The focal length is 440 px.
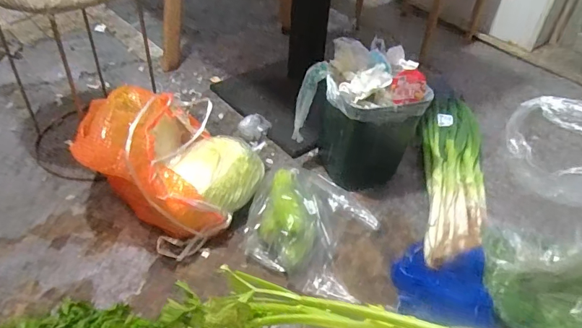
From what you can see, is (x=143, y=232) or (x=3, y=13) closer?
(x=143, y=232)

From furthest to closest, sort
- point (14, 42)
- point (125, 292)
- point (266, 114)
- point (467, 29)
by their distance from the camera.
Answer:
point (467, 29), point (14, 42), point (266, 114), point (125, 292)

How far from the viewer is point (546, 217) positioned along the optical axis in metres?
1.167

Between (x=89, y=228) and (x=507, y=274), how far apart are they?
91.6 centimetres

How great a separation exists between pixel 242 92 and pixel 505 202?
0.849m

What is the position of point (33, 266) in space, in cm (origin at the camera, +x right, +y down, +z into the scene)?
(-54.4, 21.6, 93.1)

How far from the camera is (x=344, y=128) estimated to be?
1081 millimetres

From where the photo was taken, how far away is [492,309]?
0.863m

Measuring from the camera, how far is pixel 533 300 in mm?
825

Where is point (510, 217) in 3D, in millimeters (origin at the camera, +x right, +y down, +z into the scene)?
(573, 140, 1148)

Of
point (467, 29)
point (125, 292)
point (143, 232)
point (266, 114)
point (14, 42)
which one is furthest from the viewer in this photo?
point (467, 29)

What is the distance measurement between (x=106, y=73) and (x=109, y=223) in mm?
726

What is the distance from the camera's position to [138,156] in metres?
0.838

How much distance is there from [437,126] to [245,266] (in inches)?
28.43

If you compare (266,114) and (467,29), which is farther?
(467,29)

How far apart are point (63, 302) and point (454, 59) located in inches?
66.11

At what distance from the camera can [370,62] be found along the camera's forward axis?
3.370ft

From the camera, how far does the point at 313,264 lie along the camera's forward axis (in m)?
0.932

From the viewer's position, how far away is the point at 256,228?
0.968 m

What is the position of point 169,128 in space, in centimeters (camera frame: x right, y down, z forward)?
(-28.3, -8.1, 102.6)

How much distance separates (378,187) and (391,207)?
7.1 centimetres

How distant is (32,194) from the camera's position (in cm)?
108.8

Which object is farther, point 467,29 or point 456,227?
point 467,29
